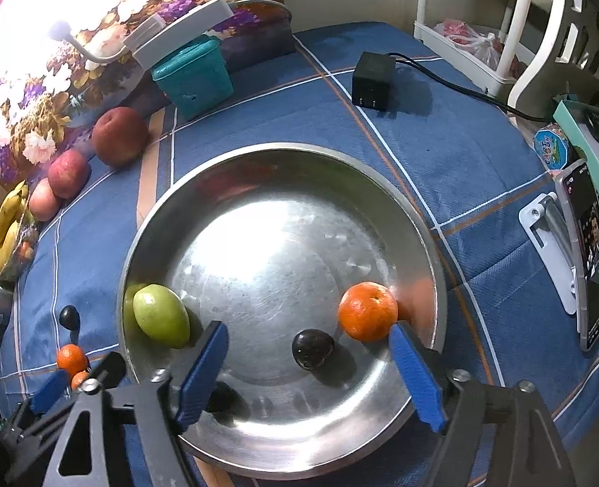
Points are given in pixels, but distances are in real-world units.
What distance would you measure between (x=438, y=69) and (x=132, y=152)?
0.396m

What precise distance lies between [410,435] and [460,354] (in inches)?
2.57

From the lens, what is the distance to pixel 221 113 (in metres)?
0.252

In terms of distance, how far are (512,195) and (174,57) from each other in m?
0.362

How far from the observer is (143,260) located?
17.5 centimetres

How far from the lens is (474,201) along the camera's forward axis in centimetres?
17.3

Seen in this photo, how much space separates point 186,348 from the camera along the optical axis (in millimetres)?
168

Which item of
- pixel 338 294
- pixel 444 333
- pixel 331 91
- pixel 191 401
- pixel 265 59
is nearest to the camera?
pixel 191 401

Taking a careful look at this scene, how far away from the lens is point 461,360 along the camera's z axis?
0.134m

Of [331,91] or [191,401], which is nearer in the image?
[191,401]

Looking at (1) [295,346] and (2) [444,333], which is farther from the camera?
(1) [295,346]

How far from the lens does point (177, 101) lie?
0.762 feet

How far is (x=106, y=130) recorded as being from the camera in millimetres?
208

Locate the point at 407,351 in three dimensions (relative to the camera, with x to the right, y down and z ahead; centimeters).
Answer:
(4.2, 4.2, 8.7)

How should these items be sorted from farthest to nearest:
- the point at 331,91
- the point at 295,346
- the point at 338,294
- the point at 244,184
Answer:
the point at 331,91, the point at 244,184, the point at 338,294, the point at 295,346

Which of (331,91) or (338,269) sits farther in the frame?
(331,91)

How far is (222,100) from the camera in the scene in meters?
0.259

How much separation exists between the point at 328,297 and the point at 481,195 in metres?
0.156

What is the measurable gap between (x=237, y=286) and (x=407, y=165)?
167mm

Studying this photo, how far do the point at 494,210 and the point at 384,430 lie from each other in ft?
0.612

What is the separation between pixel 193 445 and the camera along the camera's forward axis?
114 millimetres

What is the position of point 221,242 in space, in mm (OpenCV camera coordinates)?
(-61, -1, 194)

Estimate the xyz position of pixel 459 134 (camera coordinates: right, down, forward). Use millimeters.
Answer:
(155, -110, 198)
